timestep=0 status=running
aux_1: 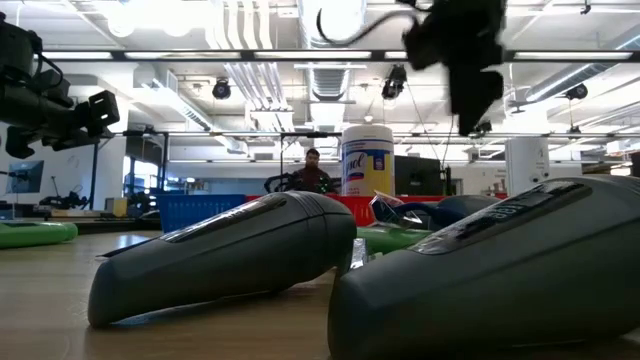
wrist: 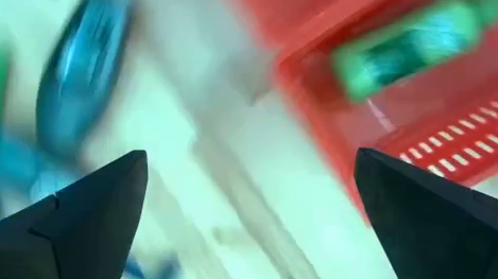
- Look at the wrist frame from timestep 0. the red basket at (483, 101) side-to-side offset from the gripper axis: Right by 6.2 inches.
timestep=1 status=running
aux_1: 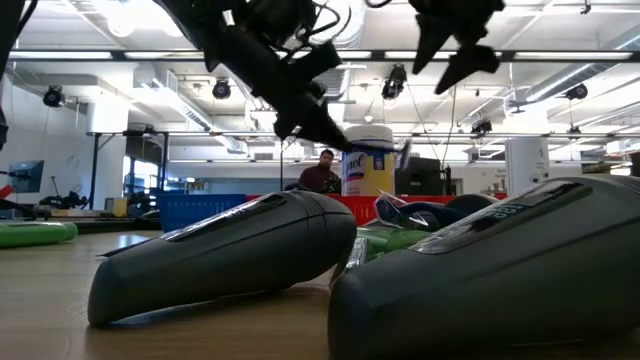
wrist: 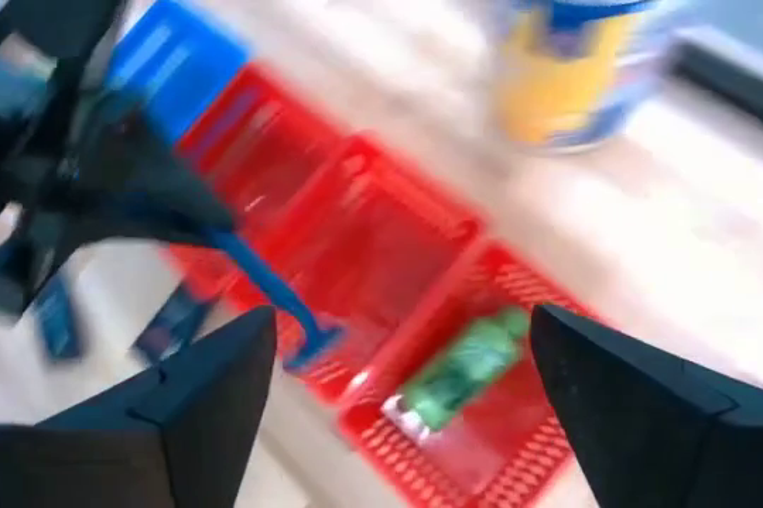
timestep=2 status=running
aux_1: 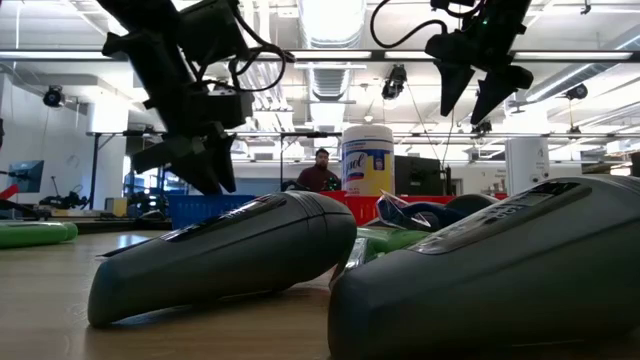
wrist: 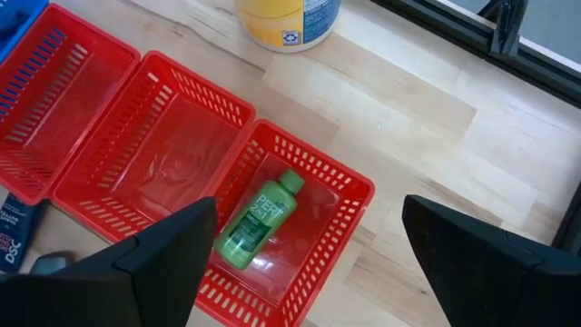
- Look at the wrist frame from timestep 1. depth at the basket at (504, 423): 12.3 inches.
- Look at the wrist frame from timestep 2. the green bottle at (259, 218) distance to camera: 10.3 inches.
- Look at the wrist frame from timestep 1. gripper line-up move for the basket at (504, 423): Right by 3.1 inches, then down by 6.4 inches.
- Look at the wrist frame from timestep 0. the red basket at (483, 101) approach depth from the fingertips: 4.6 inches.
